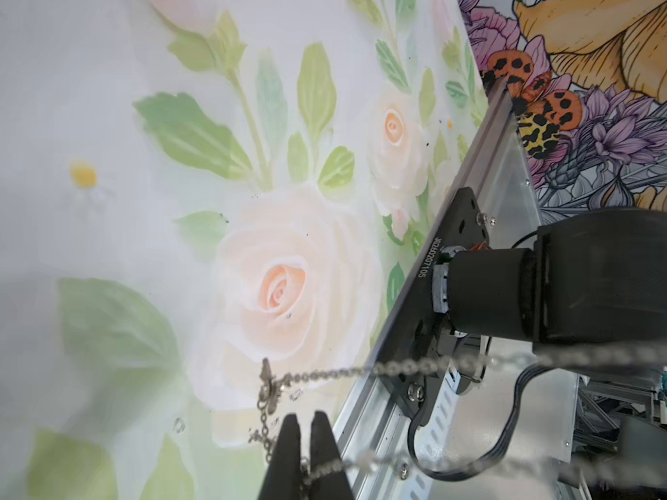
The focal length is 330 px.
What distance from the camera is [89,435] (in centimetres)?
10.6

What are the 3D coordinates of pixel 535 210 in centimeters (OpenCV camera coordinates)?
(30.3, -5.6, 51.9)

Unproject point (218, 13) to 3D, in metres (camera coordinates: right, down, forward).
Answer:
(-0.055, -0.104, 0.149)

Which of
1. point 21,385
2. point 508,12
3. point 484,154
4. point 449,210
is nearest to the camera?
point 21,385

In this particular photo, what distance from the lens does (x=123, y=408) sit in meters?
0.114

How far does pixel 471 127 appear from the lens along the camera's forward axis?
1.178ft

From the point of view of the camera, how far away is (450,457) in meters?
0.285

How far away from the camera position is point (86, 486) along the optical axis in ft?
0.344

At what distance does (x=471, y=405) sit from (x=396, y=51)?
0.302m

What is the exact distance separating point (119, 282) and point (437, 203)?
0.830 ft

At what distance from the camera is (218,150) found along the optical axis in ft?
0.479

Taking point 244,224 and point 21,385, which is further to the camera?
point 244,224

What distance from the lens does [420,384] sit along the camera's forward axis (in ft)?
0.783

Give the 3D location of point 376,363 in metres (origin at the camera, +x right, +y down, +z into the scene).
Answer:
(0.027, 0.071, 0.221)

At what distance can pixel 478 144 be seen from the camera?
1.214 feet

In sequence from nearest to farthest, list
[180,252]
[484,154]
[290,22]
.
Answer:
[180,252], [290,22], [484,154]

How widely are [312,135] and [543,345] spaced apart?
7.22 inches

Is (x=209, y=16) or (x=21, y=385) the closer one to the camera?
(x=21, y=385)

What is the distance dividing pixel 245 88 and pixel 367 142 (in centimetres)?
9.6

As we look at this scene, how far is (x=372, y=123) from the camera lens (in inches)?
9.14

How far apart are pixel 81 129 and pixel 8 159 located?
2.3 cm

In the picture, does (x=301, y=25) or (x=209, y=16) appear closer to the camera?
(x=209, y=16)

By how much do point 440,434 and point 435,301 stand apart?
0.106 meters
